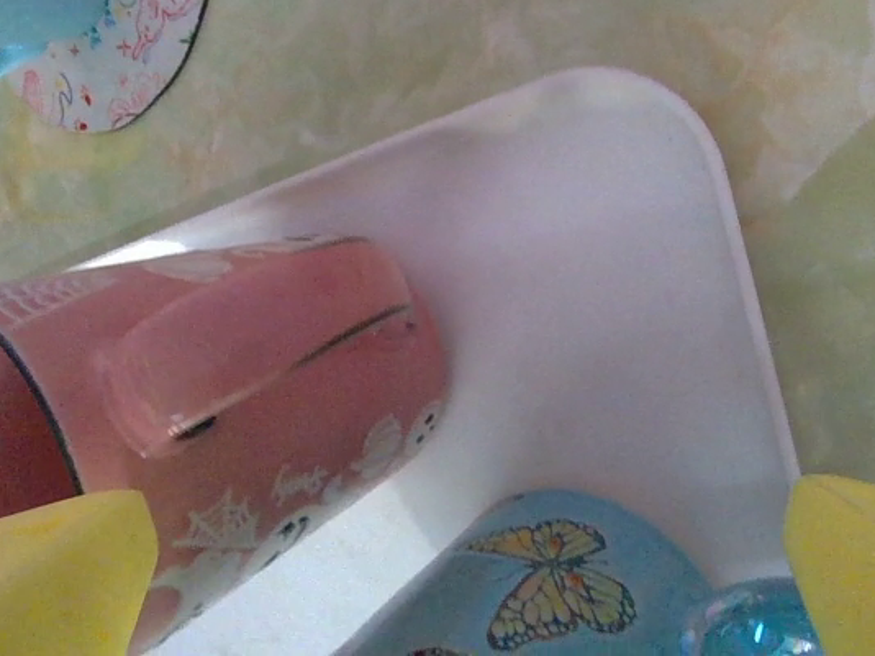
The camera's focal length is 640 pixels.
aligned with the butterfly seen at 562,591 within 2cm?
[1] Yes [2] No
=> [2] No
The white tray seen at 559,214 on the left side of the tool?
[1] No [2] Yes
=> [1] No
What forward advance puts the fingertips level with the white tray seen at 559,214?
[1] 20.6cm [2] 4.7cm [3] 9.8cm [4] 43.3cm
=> [3] 9.8cm
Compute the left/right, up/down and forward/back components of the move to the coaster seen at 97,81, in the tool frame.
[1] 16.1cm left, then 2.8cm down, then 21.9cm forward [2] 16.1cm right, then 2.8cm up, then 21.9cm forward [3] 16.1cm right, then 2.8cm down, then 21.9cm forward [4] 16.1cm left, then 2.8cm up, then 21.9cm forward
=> [4] 16.1cm left, then 2.8cm up, then 21.9cm forward
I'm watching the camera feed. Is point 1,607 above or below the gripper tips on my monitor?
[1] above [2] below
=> [2] below
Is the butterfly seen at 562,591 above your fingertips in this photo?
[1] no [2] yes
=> [1] no
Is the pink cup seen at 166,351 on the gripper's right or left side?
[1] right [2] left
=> [2] left
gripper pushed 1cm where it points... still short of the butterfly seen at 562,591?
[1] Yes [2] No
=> [1] Yes
